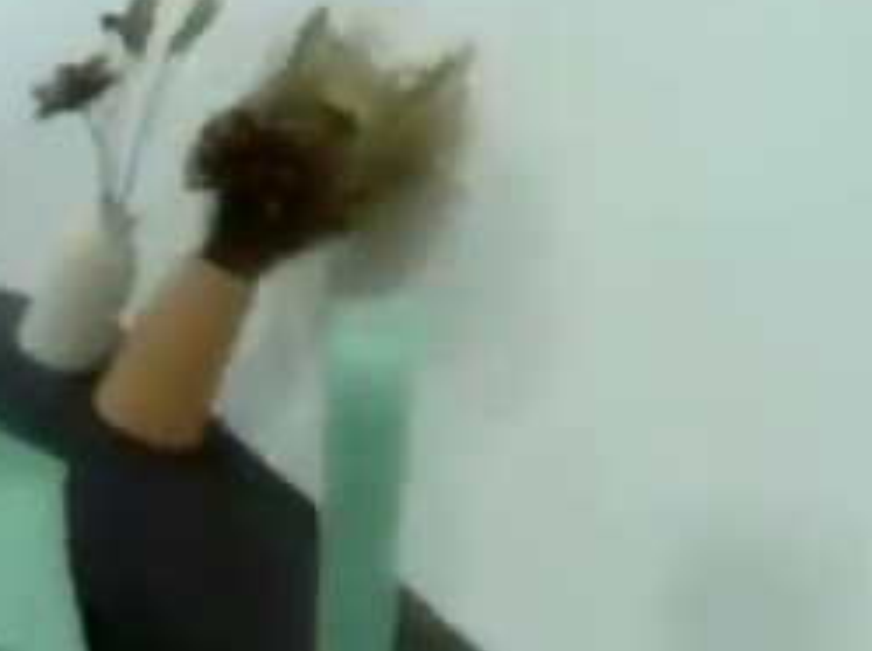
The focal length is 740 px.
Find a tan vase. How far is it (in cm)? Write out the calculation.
Pixel: (155, 397)
Edges: (140, 439), (213, 264)
Apparent size = sqrt((213 - 140)**2 + (439 - 264)**2) = 190 px
Real size ~ 13.6 cm
Distance from the camera = focal length * real size / apparent size = 740 * 13.6 / 190 = 53.0 cm
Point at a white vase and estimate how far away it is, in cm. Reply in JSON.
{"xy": [71, 327], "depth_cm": 56.0}
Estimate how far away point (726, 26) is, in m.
0.44
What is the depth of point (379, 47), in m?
0.62
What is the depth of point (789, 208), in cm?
40.8
